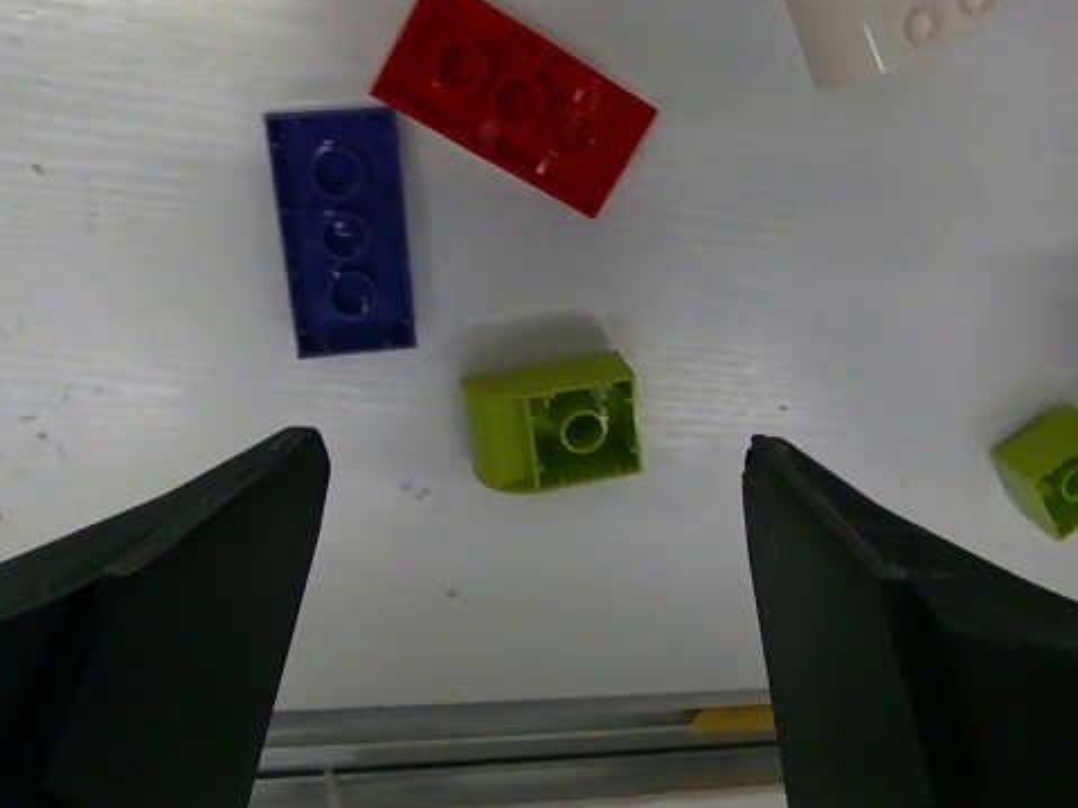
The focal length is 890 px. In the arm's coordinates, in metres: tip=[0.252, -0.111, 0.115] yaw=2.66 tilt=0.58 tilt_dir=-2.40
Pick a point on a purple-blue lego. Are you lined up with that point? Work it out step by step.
Purple-blue lego: pixel (336, 158)
Spot straight below the gripper: (453, 288)
Offset right in the picture: about -0.029 m
Offset up in the picture: about 0.037 m
Picture right, in the arm's axes = (cos(yaw), sin(yaw)) = (cos(2.66), sin(2.66)) = (-0.886, 0.463)
Picture up, in the arm's axes = (-sin(yaw), cos(yaw)) = (-0.463, -0.886)
Move = offset right * picture right + offset up * picture up = -0.029 * (-0.886, 0.463) + 0.037 * (-0.463, -0.886) = (0.009, -0.046) m
Target = tip + move = (0.252, -0.111) + (0.009, -0.046) = (0.261, -0.157) m
Distance to move = sqrt(0.009^2 + (-0.046)^2) = 0.047 m
Lined up (within 0.02 m)? 0.047 >= 0.02, so no
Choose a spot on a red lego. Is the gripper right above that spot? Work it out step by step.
Red lego: pixel (471, 73)
Spot straight below the gripper: (453, 288)
Offset right in the picture: about 0.003 m
Offset up in the picture: about 0.058 m
Picture right, in the arm's axes = (cos(yaw), sin(yaw)) = (cos(2.66), sin(2.66)) = (-0.886, 0.463)
Picture up, in the arm's axes = (-sin(yaw), cos(yaw)) = (-0.463, -0.886)
Move = offset right * picture right + offset up * picture up = 0.003 * (-0.886, 0.463) + 0.058 * (-0.463, -0.886) = (-0.030, -0.050) m
Target = tip + move = (0.252, -0.111) + (-0.030, -0.050) = (0.222, -0.161) m
Distance to move = sqrt((-0.030)^2 + (-0.050)^2) = 0.058 m
Lined up (within 0.02 m)? 0.058 >= 0.02, so no
